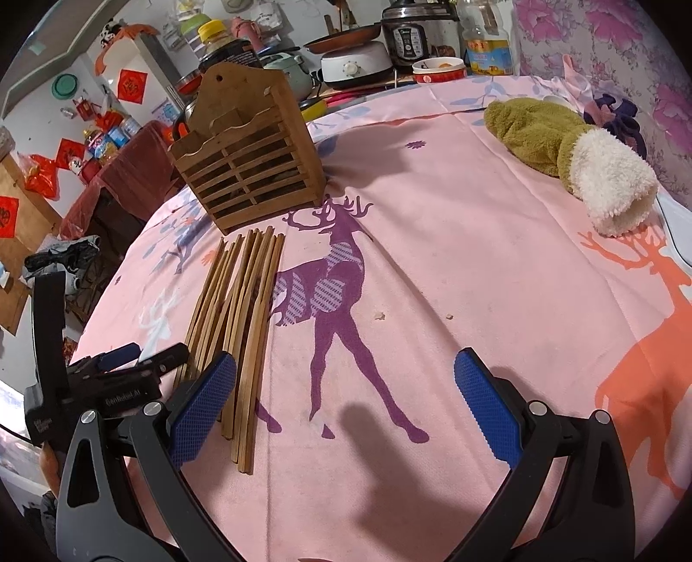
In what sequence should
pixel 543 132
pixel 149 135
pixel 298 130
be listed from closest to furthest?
pixel 543 132, pixel 298 130, pixel 149 135

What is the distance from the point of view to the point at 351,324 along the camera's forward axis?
0.550 feet

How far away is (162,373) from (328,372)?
125 mm

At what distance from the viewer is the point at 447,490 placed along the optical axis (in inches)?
3.48

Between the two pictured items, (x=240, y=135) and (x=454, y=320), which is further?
(x=240, y=135)

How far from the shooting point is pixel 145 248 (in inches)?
17.03

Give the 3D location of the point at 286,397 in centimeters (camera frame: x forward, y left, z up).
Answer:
(15.0, 3.7, -7.5)

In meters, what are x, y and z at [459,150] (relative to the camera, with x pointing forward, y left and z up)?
(0.256, -0.127, 0.142)

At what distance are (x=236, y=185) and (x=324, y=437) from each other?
0.846ft

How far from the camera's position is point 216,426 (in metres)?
0.148

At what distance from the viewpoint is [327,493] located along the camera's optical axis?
10.5cm

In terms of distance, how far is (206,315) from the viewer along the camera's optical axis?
23.0cm

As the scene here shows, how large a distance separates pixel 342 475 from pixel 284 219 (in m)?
0.250

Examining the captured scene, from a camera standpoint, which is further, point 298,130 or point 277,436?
point 298,130

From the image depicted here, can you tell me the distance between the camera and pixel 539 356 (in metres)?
0.111

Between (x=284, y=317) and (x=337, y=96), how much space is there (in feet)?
2.541

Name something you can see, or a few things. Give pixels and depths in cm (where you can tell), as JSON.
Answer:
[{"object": "slatted wooden holder", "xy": [250, 160], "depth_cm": 24.4}, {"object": "chopsticks", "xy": [241, 311], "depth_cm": 20.3}, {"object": "tablecloth", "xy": [476, 242], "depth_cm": 17.2}, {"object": "plush toy", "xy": [570, 151]}]

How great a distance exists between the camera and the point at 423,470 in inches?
3.92
